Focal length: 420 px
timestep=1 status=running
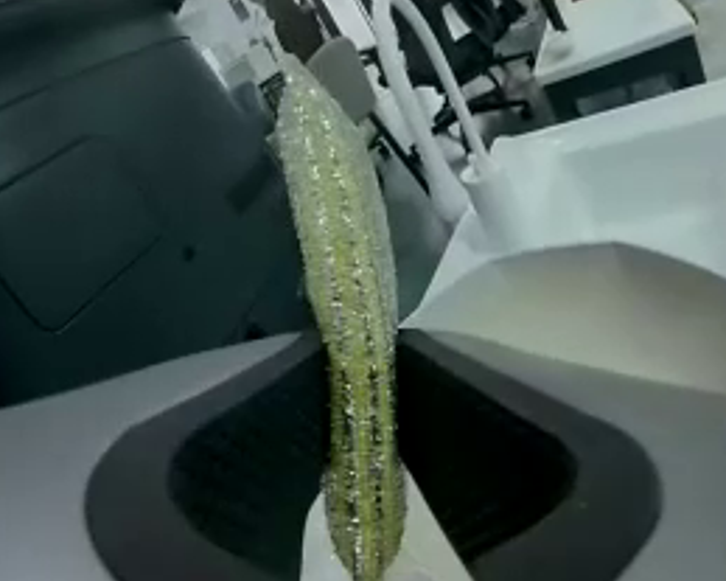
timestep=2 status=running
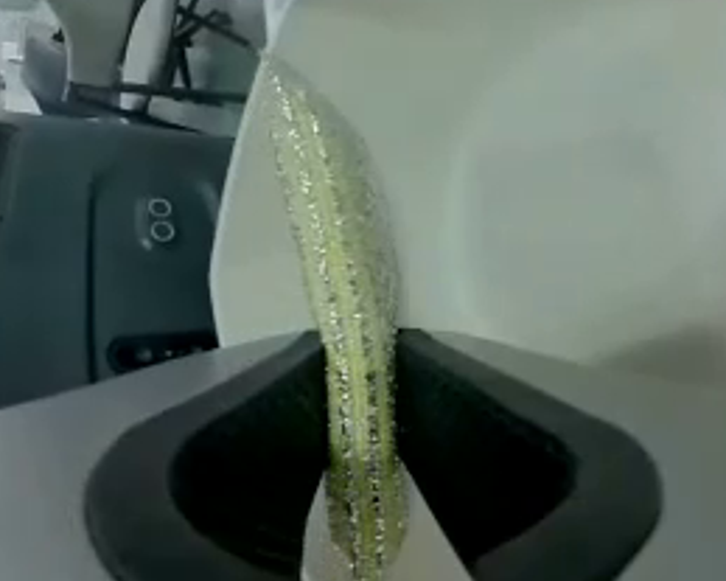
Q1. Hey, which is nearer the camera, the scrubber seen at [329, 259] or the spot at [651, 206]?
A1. The scrubber seen at [329, 259].

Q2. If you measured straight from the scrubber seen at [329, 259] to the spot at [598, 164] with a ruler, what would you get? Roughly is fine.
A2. 13 cm.

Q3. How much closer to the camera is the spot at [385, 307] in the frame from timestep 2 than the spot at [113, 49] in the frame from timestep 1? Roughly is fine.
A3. 25 cm.

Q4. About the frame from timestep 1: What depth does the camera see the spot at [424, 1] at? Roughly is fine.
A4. 141 cm.

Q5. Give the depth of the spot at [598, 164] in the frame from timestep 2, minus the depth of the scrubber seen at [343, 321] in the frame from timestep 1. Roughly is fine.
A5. 5 cm.

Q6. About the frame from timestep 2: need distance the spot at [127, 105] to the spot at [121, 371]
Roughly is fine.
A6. 105 cm.

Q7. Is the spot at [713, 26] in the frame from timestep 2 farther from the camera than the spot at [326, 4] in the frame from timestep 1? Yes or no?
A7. No.

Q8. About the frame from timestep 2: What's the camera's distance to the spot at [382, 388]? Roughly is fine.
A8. 11 cm.

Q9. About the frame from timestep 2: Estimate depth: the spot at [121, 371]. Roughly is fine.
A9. 30 cm.

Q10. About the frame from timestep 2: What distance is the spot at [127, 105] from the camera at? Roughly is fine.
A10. 104 cm.

